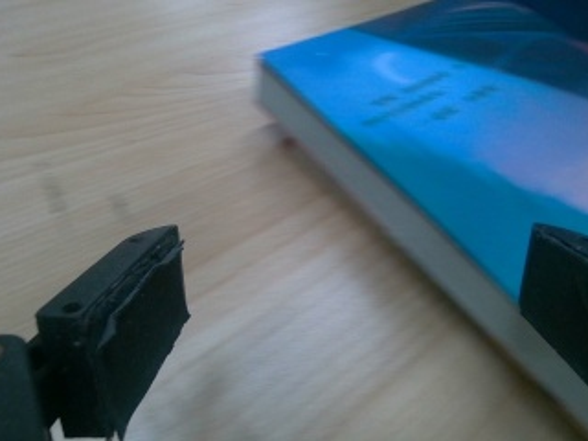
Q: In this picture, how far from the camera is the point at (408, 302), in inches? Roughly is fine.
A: 6 inches
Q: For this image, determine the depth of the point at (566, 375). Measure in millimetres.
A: 96 millimetres
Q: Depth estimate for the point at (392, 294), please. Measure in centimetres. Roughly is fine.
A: 15 centimetres
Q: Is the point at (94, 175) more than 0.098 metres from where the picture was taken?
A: yep
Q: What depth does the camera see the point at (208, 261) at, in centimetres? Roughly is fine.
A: 15 centimetres
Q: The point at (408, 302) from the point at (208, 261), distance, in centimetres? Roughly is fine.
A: 8 centimetres
